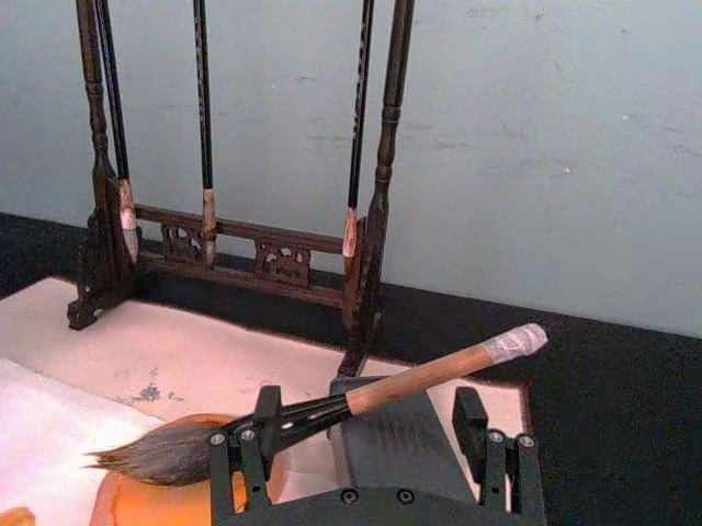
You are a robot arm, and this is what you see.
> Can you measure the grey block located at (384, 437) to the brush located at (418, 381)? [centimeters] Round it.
4
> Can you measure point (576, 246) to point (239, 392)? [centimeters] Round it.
36
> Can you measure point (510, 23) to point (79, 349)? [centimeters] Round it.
48
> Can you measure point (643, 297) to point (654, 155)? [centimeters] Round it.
15
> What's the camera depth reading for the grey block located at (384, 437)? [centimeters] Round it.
23
